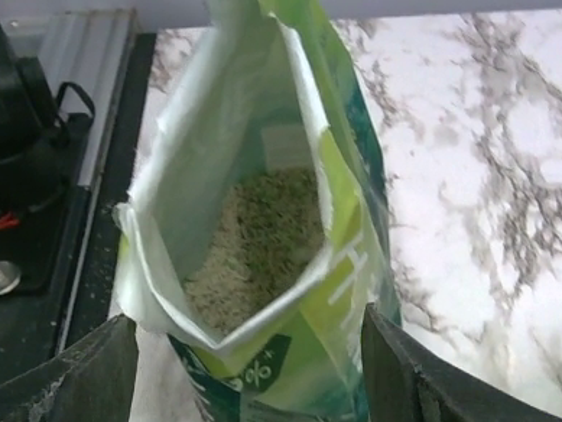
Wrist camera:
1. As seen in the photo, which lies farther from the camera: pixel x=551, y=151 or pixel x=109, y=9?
Pixel x=109, y=9.
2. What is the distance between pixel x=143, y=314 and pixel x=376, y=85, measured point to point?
18.3 in.
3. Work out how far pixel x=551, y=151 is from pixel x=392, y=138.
5.3 in.
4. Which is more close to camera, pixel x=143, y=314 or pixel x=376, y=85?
Pixel x=143, y=314.
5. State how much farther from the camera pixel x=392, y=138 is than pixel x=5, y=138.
4.9 in.
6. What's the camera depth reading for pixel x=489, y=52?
23.2 in.
